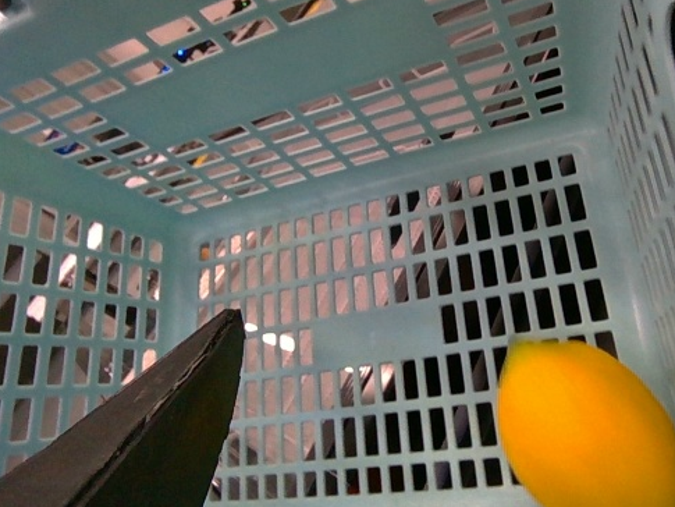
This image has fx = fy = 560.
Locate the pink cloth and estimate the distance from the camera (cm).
I can't find the pink cloth in this picture.

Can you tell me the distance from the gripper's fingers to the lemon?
It measures 13.0 centimeters.

